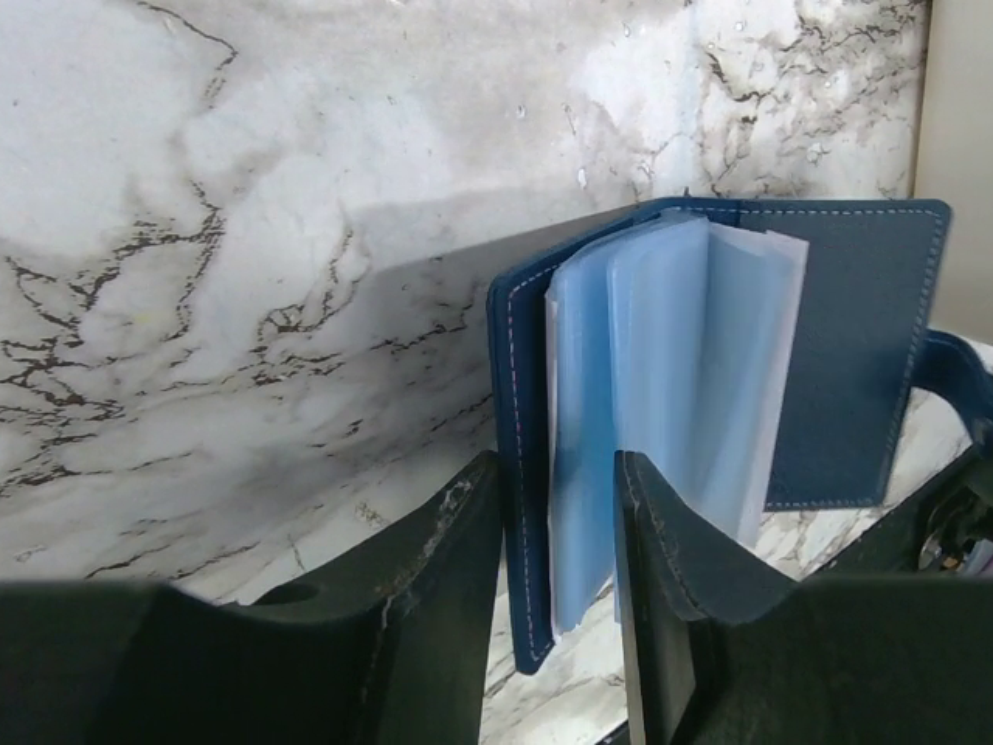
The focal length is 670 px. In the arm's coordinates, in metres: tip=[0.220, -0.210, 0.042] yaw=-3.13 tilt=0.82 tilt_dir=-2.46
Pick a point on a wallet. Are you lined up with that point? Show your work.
Wallet: pixel (864, 353)
Spot straight below the gripper: (562, 465)
Offset right in the image: about 0.103 m
Offset up in the image: about 0.006 m
Image right, in the arm's axes = (cos(yaw), sin(yaw)) = (cos(-3.13), sin(-3.13)) = (-1.000, -0.012)
Image up, in the arm's axes = (-sin(yaw), cos(yaw)) = (0.012, -1.000)
Move = offset right * image right + offset up * image up = 0.103 * (-1.000, -0.012) + 0.006 * (0.012, -1.000) = (-0.103, -0.007) m
Goal = tip + move = (0.220, -0.210) + (-0.103, -0.007) = (0.117, -0.217) m
Distance to move = sqrt((-0.103)^2 + (-0.007)^2) = 0.103 m
Lined up (within 0.02 m)? 0.103 >= 0.02, so no
